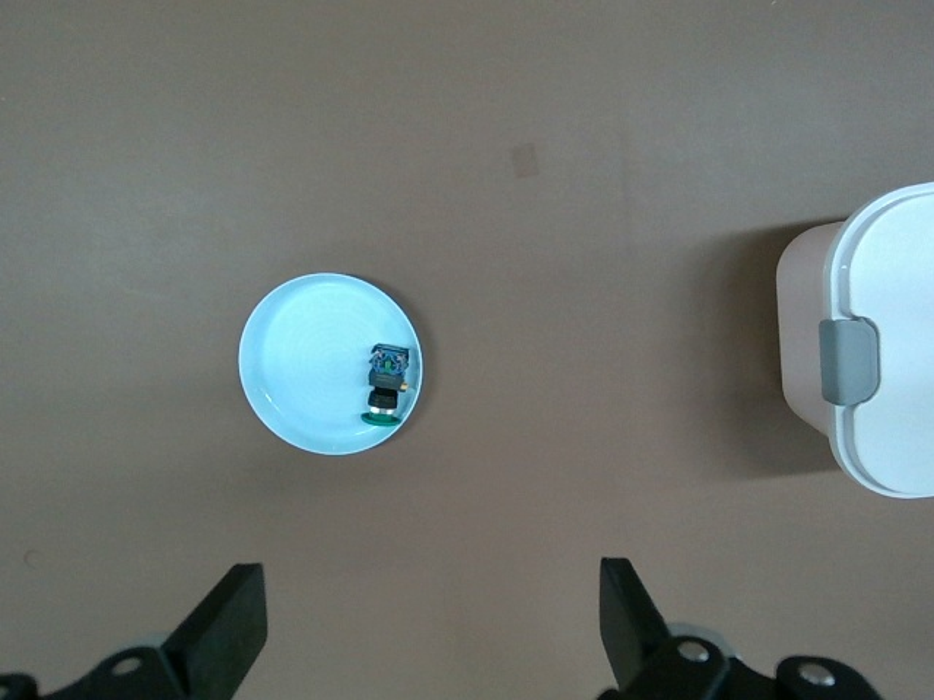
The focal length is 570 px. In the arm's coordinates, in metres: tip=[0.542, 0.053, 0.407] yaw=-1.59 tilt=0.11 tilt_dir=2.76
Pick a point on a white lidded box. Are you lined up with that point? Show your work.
White lidded box: at (876, 350)
Where the gripper would land: (476, 341)
Gap right in the picture ≈ 0.295 m
Gap up in the picture ≈ 0.016 m
Picture right, in the arm's axes = (cos(yaw), sin(yaw)) = (cos(-1.59), sin(-1.59)) = (-0.019, -1.000)
Picture up, in the arm's axes = (-sin(yaw), cos(yaw)) = (1.000, -0.019)
Move = gap right × picture right + gap up × picture up = 0.295 × (-0.019, -1.000) + 0.016 × (1.000, -0.019) = (0.010, -0.295) m
Target = tip + move = (0.542, 0.053) + (0.010, -0.295) = (0.552, -0.242) m
Distance to move = √(0.010² + (-0.295)²) = 0.295 m
Lined up (within 0.02 m)? 0.295 ≥ 0.02, so no
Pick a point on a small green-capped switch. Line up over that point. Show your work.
Small green-capped switch: at (387, 381)
Where the gripper would land: (476, 341)
Gap right in the picture ≈ -0.086 m
Gap up in the picture ≈ -0.033 m
Picture right, in the arm's axes = (cos(yaw), sin(yaw)) = (cos(-1.59), sin(-1.59)) = (-0.019, -1.000)
Picture up, in the arm's axes = (-sin(yaw), cos(yaw)) = (1.000, -0.019)
Move = gap right × picture right + gap up × picture up = -0.086 × (-0.019, -1.000) + (-0.033) × (1.000, -0.019) = (-0.031, 0.087) m
Target = tip + move = (0.542, 0.053) + (-0.031, 0.087) = (0.511, 0.140) m
Distance to move = √((-0.031)² + 0.087²) = 0.092 m
Lined up before moving (within 0.02 m)? 0.092 ≥ 0.02, so no
